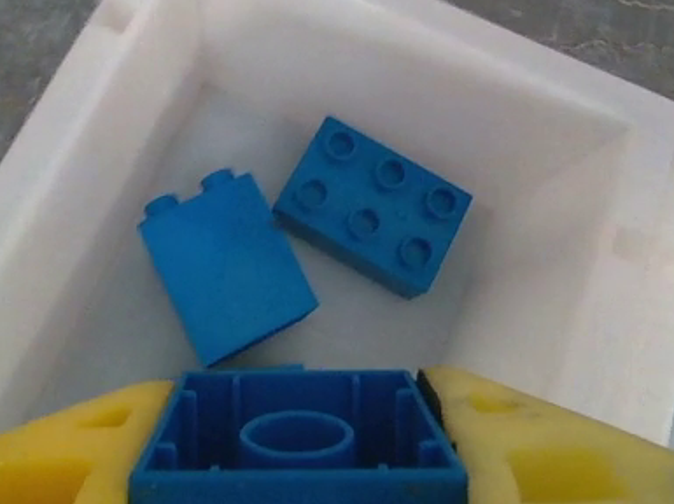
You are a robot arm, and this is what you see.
<question>So is the blue brick at (356, 198) left of the fingers, or right of them?</question>
<answer>right</answer>
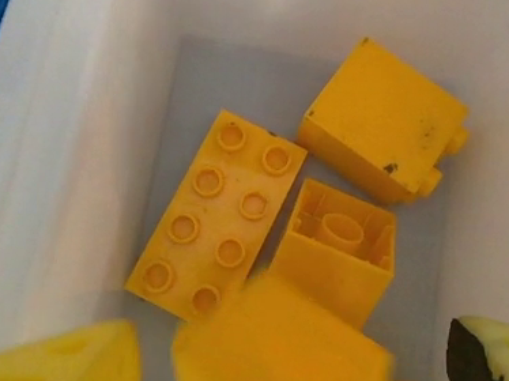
<question>So is the yellow-orange lego at (198, 257) left of the fingers, or right of them?</question>
<answer>left</answer>
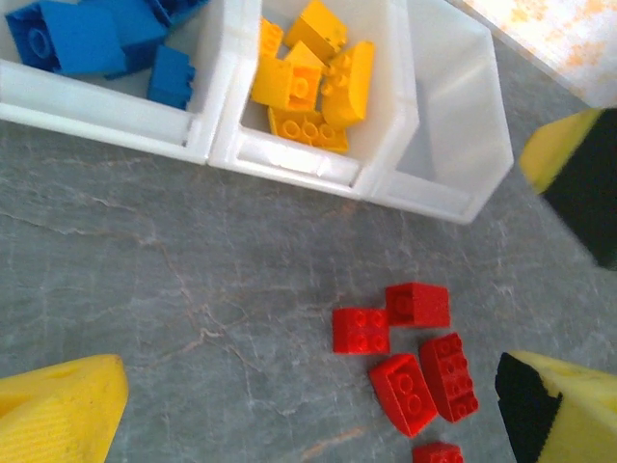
<question>So is the yellow-orange lego at (345, 87) left of the fingers, or right of them?</question>
<answer>right</answer>
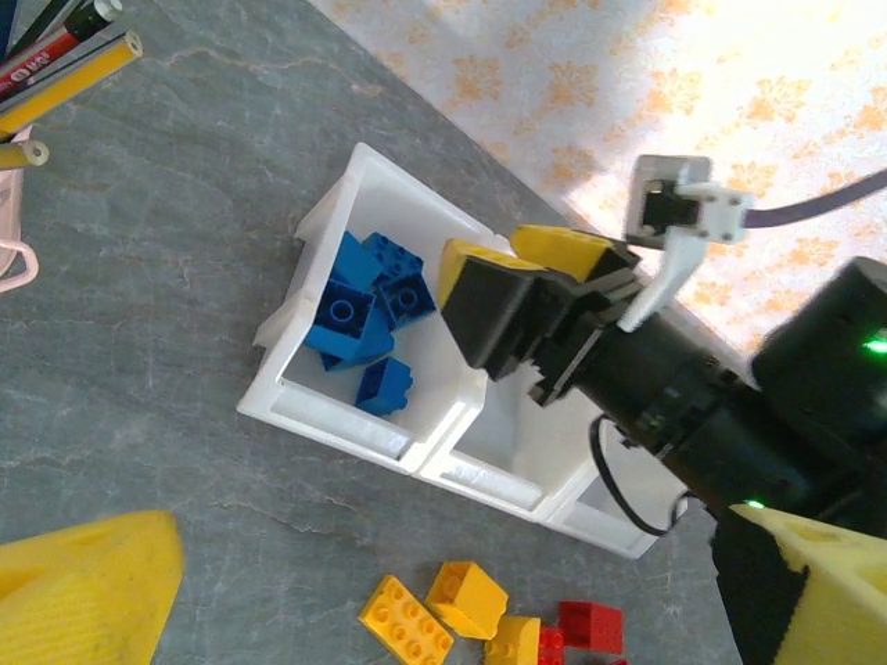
<question>So is the blue brick at (385, 381) left of the fingers, or right of them?</question>
<answer>left</answer>
